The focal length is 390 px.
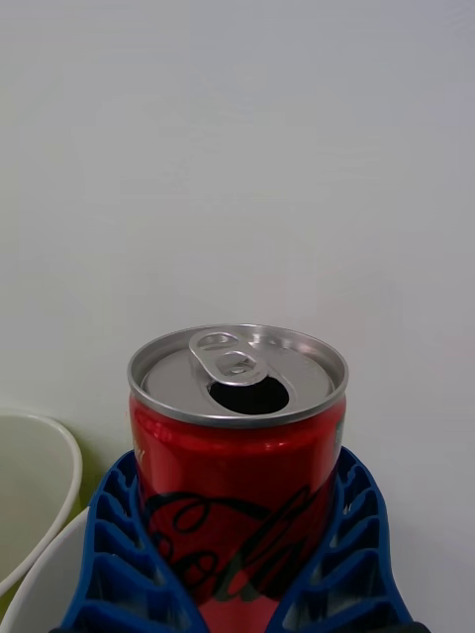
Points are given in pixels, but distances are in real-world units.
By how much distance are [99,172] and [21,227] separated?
0.269 ft

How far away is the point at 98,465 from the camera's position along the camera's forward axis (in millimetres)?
353

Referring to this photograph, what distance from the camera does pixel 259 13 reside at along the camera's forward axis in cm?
19.5

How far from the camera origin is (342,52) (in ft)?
0.61

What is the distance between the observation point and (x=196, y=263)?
24.6 centimetres

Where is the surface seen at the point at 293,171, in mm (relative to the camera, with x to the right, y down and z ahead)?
(33, -81, 212)

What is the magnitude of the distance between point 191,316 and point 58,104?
0.520ft

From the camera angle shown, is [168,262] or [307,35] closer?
[307,35]

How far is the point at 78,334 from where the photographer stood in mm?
301

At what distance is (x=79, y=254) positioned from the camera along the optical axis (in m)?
0.28

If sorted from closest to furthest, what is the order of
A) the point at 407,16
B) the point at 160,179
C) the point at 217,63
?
the point at 407,16 → the point at 217,63 → the point at 160,179

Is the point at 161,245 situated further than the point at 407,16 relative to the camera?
Yes

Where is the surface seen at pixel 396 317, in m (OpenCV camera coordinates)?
(0.090, -0.001, 0.215)

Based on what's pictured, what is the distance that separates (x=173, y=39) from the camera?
0.691ft

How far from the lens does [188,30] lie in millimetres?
207

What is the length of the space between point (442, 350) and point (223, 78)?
19.1 cm

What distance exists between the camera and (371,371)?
22.9 centimetres

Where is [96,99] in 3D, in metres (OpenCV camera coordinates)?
(-0.083, -0.134, 0.235)

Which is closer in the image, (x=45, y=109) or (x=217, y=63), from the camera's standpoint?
(x=217, y=63)

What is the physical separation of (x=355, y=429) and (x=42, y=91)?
29.3 centimetres

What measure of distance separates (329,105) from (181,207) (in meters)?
0.10

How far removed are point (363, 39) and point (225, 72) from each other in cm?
7.1

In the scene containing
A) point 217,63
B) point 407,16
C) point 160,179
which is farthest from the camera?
point 160,179
